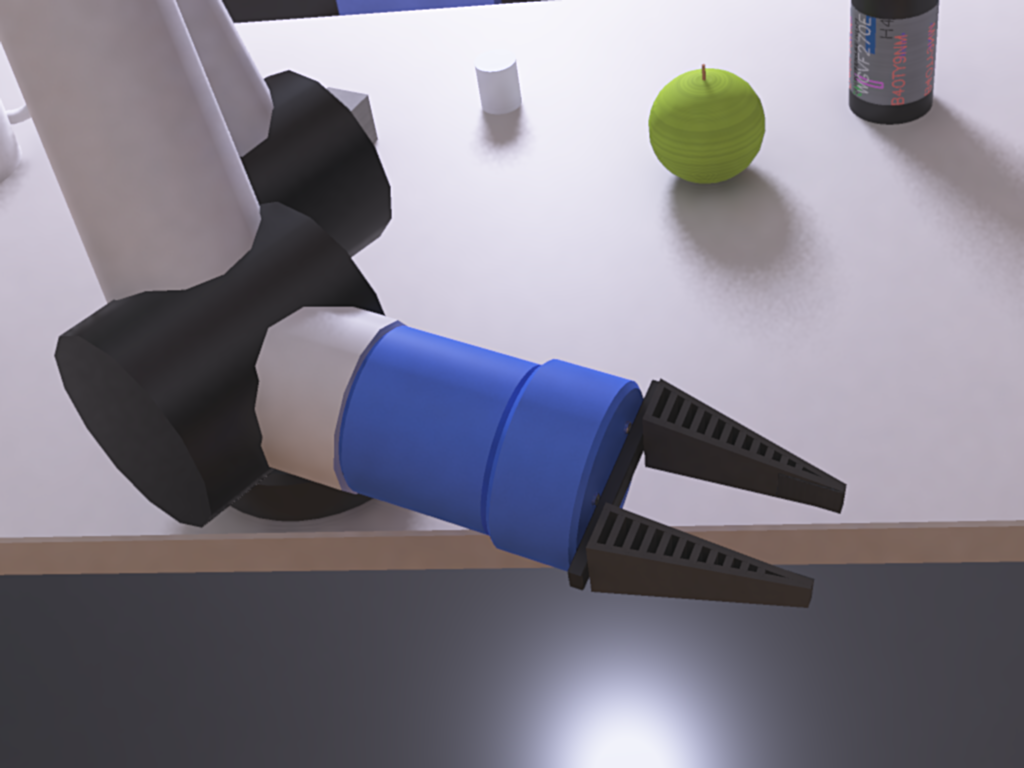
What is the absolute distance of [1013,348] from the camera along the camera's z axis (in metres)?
0.82

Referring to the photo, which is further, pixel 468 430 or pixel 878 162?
pixel 878 162

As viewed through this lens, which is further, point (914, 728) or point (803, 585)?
point (914, 728)

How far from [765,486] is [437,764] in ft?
3.21

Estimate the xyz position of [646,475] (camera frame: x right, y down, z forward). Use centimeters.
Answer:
(6.9, 4.7, 78.8)

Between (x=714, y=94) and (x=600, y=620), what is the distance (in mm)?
793

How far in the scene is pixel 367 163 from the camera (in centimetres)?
72.0

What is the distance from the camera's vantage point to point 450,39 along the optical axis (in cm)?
114.8

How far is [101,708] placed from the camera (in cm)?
159.5

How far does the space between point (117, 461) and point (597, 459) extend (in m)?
0.22

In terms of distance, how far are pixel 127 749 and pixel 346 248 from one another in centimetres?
97.9

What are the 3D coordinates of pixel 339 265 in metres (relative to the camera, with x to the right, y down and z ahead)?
(-0.070, -0.048, 0.622)

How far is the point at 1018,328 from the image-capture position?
0.83 m

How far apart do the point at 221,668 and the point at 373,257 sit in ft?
2.59

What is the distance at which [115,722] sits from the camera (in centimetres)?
157.9

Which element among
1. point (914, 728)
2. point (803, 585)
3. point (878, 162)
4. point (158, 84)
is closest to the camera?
point (803, 585)

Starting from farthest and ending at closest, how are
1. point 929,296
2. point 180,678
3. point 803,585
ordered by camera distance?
point 180,678 → point 929,296 → point 803,585

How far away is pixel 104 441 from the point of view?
2.124 feet

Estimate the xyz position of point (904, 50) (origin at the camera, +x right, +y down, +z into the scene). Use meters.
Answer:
(0.245, -0.209, 0.954)

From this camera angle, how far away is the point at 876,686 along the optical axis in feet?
4.89

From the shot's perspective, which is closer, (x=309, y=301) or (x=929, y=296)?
(x=309, y=301)

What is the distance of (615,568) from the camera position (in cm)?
56.3

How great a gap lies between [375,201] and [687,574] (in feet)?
0.88
